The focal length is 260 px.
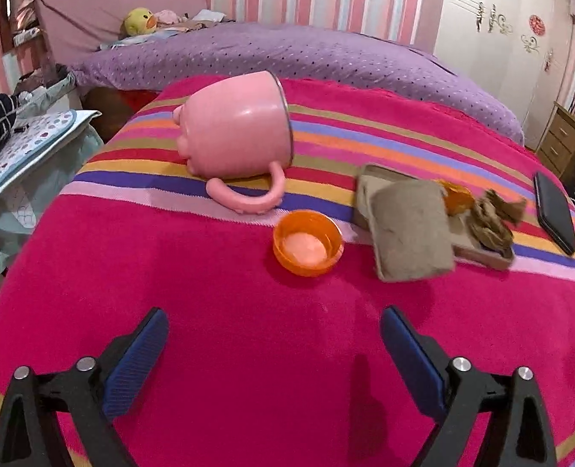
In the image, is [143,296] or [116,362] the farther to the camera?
[143,296]

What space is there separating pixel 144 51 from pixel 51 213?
1088 mm

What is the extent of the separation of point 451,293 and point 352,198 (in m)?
0.101

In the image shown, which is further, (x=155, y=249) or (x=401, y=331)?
(x=155, y=249)

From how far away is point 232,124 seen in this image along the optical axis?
0.501 ft

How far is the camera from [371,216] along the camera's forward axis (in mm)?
149

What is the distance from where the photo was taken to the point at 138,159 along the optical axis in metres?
0.203

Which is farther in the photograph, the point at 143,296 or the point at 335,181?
the point at 335,181

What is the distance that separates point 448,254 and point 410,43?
2973 millimetres

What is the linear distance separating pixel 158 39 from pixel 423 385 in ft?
5.401

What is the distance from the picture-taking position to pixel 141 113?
0.268 m

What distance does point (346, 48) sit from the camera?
2.827 feet

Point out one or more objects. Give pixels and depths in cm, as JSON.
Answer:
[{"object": "tipped pink mug", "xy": [237, 128], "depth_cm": 15.4}, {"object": "striped blanket", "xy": [230, 392], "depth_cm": 10.1}, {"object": "orange cap", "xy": [308, 242], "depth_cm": 16.0}]

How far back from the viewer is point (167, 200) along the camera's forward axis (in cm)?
17.3

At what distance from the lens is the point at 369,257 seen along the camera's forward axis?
0.161m

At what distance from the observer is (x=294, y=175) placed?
8.11 inches

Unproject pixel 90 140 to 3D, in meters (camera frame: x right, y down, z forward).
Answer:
(-0.454, -0.220, 0.460)

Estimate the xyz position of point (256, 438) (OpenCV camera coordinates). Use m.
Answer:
(-0.012, 0.088, 0.088)
